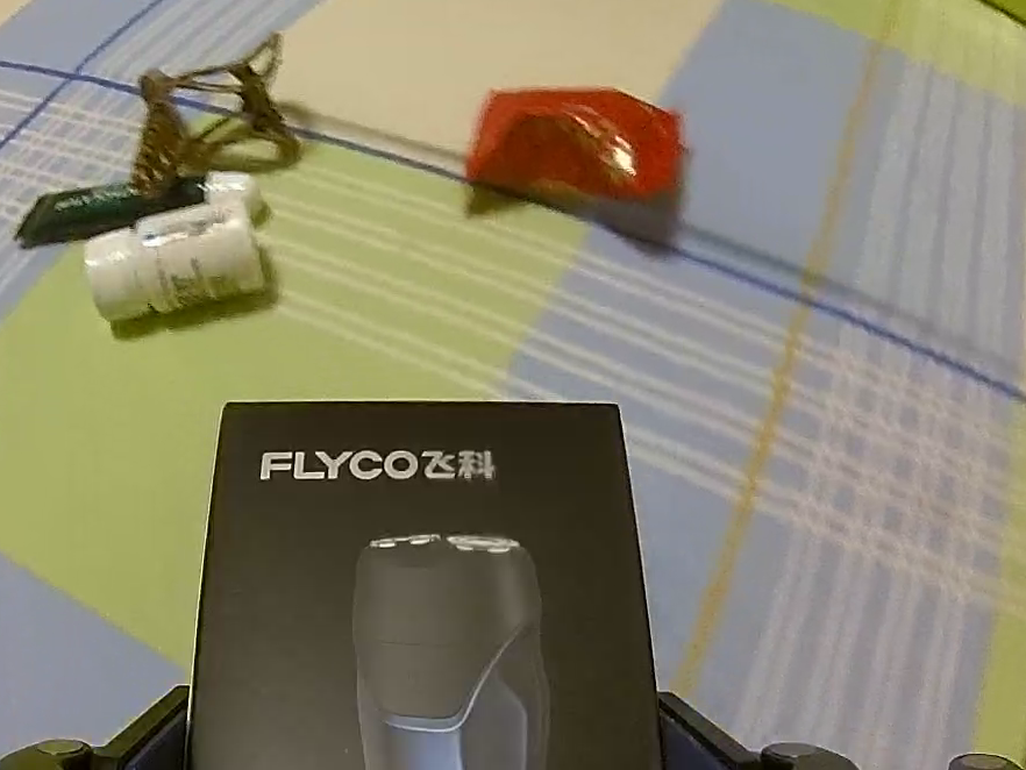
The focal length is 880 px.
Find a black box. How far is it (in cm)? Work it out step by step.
Pixel: (424, 724)
Edge pixels: (193, 679), (653, 679)
Span in pixels = 653 - 193 = 460 px
Physical span: about 6.8 cm
Distance = focal length * physical span / span in pixels = 880 * 6.8 / 460 = 13.0 cm
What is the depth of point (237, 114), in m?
0.280
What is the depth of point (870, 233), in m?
0.247
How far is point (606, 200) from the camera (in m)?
0.256
